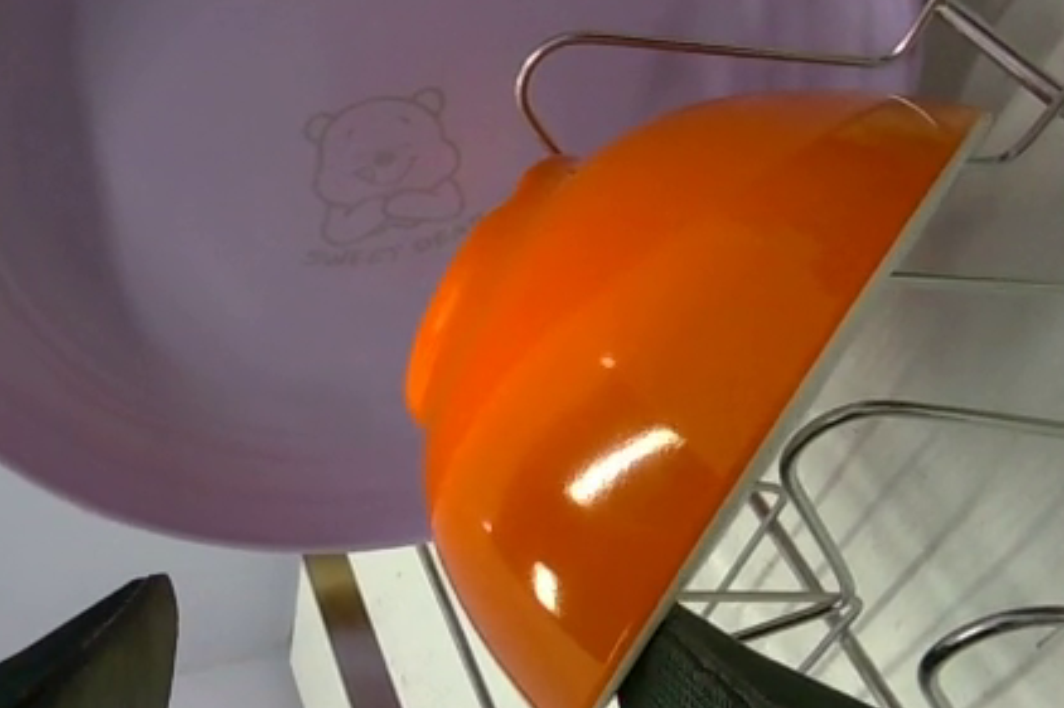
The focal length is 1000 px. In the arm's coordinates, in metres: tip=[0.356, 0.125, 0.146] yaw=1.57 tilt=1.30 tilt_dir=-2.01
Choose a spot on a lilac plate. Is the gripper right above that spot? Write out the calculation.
Lilac plate: at (177, 175)
Where the gripper would land: (1054, 469)
Gap right in the picture: about -0.069 m
Gap up in the picture: about 0.050 m
Picture right, in the arm's axes = (cos(yaw), sin(yaw)) = (cos(1.57), sin(1.57)) = (0.001, 1.000)
Picture up, in the arm's axes = (-sin(yaw), cos(yaw)) = (-1.000, 0.001)
Move = gap right * picture right + gap up * picture up = -0.069 * (0.001, 1.000) + 0.050 * (-1.000, 0.001) = (-0.050, -0.069) m
Goal = tip + move = (0.356, 0.125) + (-0.050, -0.069) = (0.306, 0.056) m
Length of the move = sqrt((-0.050)^2 + (-0.069)^2) = 0.085 m
Lined up (within 0.02 m)? 0.085 >= 0.02, so no
